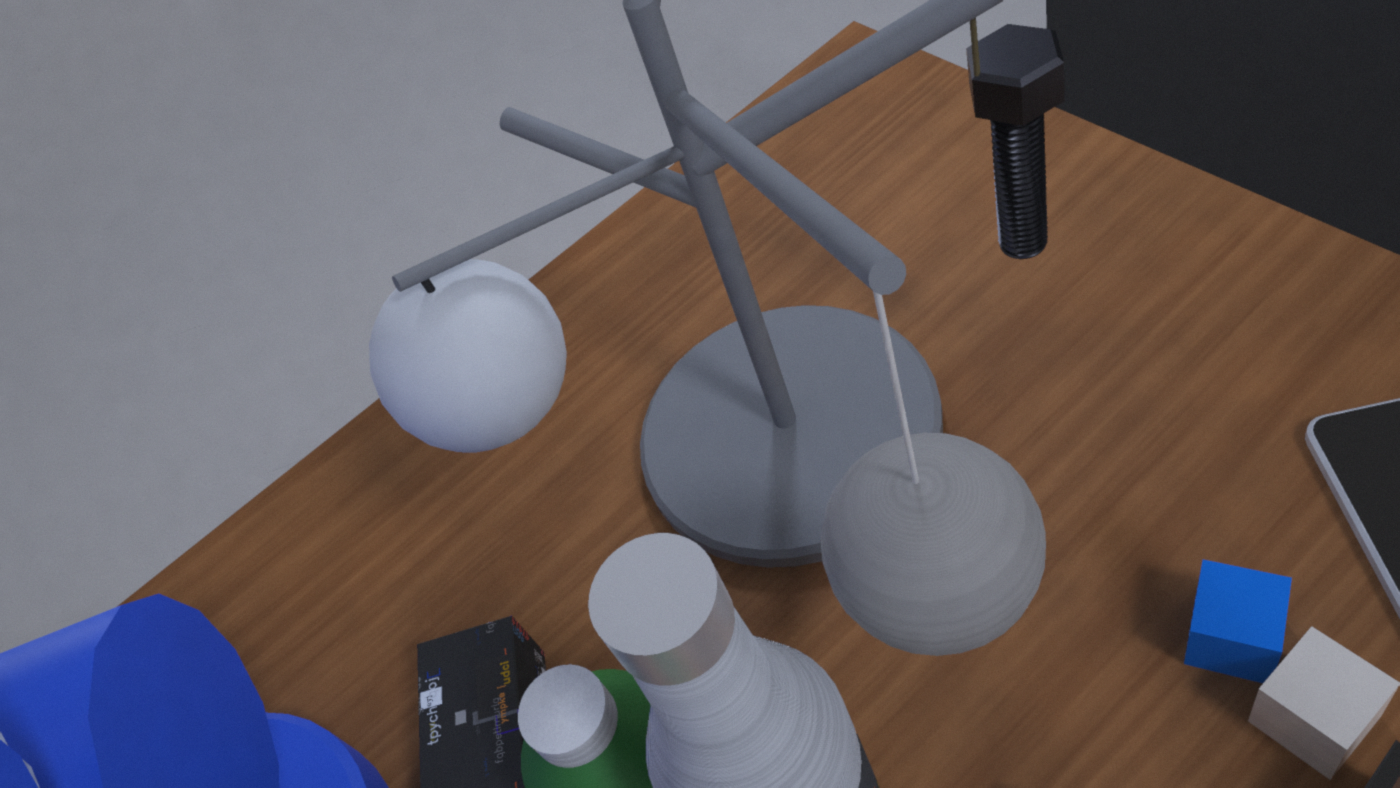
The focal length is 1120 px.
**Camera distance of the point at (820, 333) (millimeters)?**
566

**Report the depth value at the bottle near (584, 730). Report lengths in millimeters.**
357

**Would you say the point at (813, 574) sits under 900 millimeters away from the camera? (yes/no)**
Yes

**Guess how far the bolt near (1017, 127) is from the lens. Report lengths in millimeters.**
409

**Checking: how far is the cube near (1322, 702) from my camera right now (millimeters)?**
387

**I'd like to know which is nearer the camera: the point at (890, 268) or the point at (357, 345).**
point at (890, 268)

